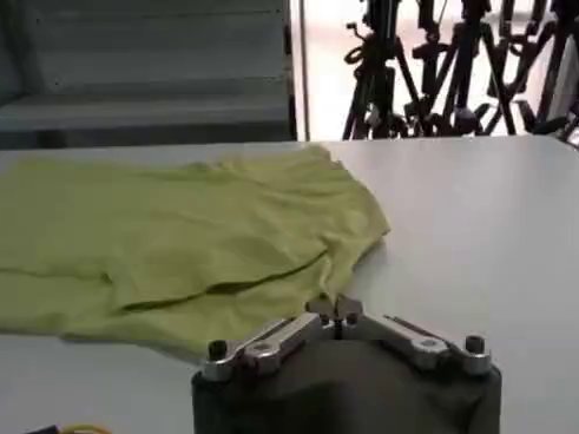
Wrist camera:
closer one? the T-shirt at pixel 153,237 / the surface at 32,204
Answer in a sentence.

Depth-wise, of the T-shirt at pixel 153,237 and the surface at 32,204, the nearer is the T-shirt at pixel 153,237.

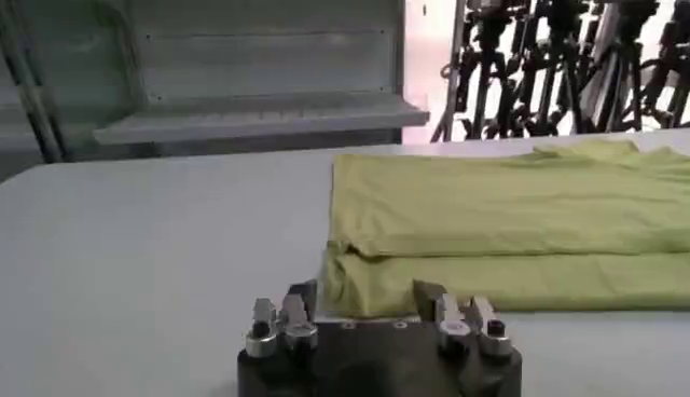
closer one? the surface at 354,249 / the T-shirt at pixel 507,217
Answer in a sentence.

Depth-wise, of the surface at 354,249 and the T-shirt at pixel 507,217, the nearer is the surface at 354,249.

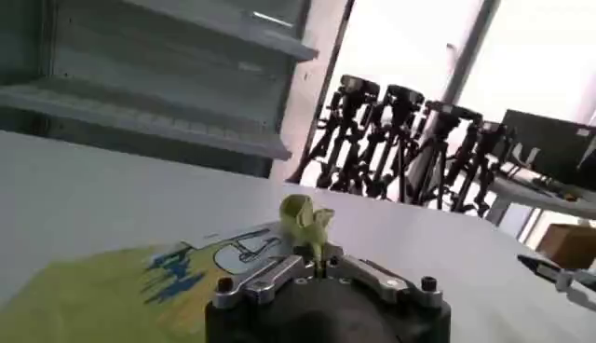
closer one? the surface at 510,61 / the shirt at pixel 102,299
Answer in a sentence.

Depth-wise, of the surface at 510,61 and the shirt at pixel 102,299, the nearer is the shirt at pixel 102,299.

